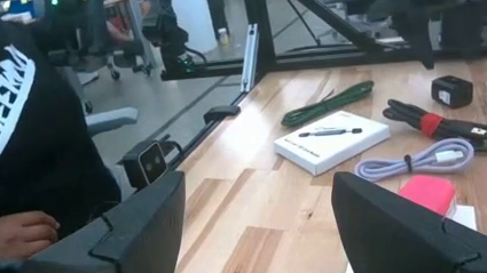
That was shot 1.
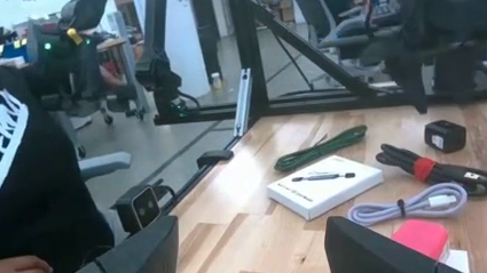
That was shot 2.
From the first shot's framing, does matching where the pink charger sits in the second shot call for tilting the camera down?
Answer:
no
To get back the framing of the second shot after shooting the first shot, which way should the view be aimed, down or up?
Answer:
up
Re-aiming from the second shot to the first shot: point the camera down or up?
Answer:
down
